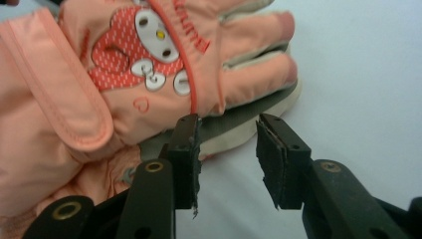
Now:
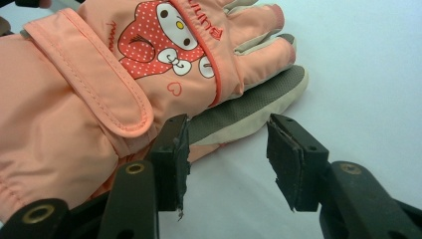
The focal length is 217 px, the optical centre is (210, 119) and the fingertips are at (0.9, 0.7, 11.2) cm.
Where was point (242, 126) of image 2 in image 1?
[232, 136]
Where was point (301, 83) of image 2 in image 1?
[293, 92]
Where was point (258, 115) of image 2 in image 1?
[247, 125]
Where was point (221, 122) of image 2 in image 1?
[206, 135]
